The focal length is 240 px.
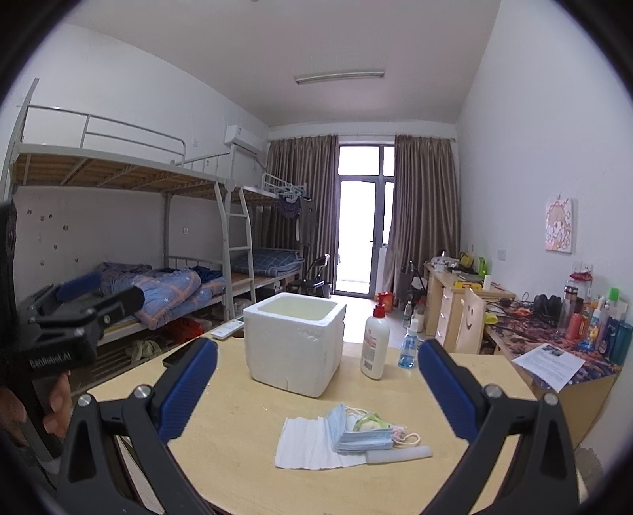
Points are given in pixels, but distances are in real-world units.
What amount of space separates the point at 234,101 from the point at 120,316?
4.134 metres

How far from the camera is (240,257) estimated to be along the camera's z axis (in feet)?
11.693

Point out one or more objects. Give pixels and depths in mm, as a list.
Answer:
- tabletop (237,415): 358 mm
- white tissue (312,441): 313 mm

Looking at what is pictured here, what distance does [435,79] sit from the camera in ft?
6.739

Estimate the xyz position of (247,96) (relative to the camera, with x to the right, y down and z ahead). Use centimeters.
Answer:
(-106.1, -265.7, 290.6)

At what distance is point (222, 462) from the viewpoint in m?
0.247

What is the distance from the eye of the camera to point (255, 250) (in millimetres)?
3944

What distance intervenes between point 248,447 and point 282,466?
6.5cm

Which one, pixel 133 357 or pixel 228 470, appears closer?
pixel 228 470

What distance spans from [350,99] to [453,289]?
3.084m

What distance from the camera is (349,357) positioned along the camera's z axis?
0.605 m

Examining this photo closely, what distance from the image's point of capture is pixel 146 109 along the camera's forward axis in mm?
1722

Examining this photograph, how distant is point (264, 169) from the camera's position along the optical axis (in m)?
4.151

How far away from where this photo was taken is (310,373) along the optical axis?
42.6 centimetres

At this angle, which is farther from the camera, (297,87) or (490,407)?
(297,87)

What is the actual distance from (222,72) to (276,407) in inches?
139.74

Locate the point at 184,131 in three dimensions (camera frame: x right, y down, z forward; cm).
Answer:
(-165.3, -173.6, 233.8)

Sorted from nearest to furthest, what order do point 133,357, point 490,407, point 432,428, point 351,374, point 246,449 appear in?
1. point 490,407
2. point 246,449
3. point 432,428
4. point 351,374
5. point 133,357
